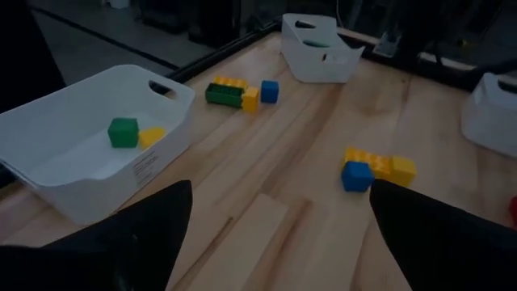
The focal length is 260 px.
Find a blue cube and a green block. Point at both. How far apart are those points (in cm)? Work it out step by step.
Blue cube: pixel (358, 178), depth ≈ 33.6 cm
Green block: pixel (123, 130), depth ≈ 33.9 cm
Difference in the image plane ≈ 31.1 cm
Depth difference = 33.9 - 33.6 = 0.3 cm
Total distance = sqrt(difference in the image plane^2 + depth difference^2) = sqrt(31.1^2 + 0.3^2) = 31.1 cm
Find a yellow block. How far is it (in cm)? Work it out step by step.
Location: (149, 136)
Opposite edges: (139, 142), (163, 127)
Span in the image = sqrt((163 - 139)^2 + (142 - 127)^2) = 28 px
Physical span ≈ 3.5 cm
Distance from the camera = focal length * physical span / span in the image = 260 * 3.5 / 28 = 32.5 cm
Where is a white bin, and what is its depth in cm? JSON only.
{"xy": [76, 113], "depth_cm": 33.9}
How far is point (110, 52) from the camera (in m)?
2.28
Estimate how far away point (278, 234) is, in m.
0.30
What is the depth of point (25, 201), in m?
0.29
